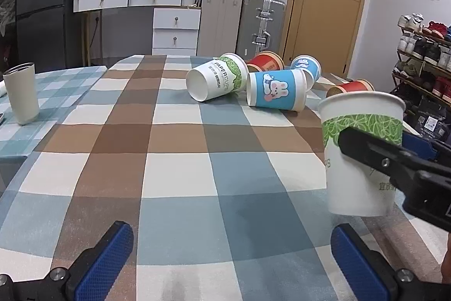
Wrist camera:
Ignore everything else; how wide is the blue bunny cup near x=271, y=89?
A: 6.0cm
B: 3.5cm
A
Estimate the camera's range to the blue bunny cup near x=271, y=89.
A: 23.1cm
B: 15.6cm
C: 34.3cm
C
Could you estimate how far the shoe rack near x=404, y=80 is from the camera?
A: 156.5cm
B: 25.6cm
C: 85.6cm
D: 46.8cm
A
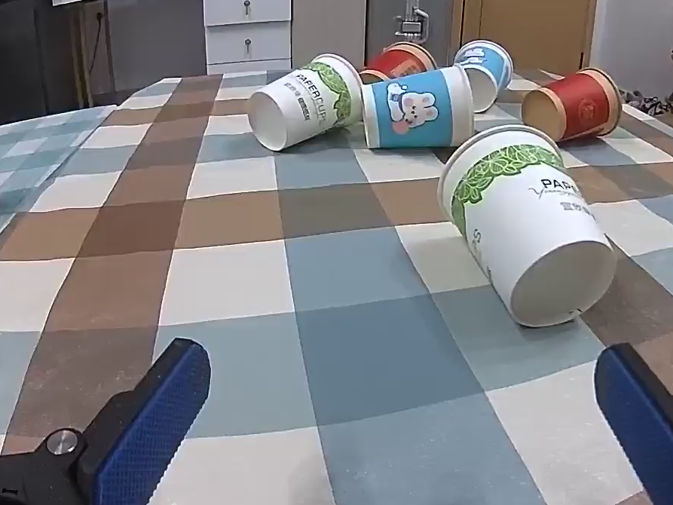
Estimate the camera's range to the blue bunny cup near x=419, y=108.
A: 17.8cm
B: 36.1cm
B
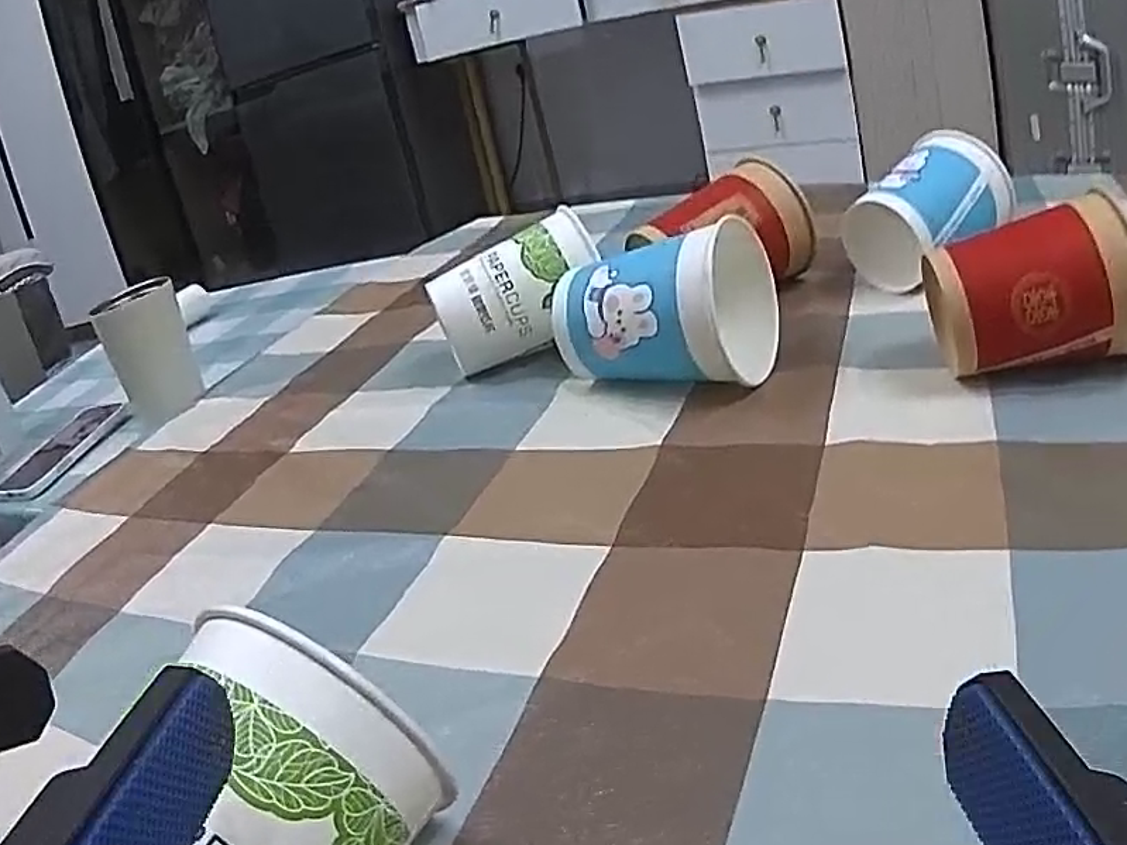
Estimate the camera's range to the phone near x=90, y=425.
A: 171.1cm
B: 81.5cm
B
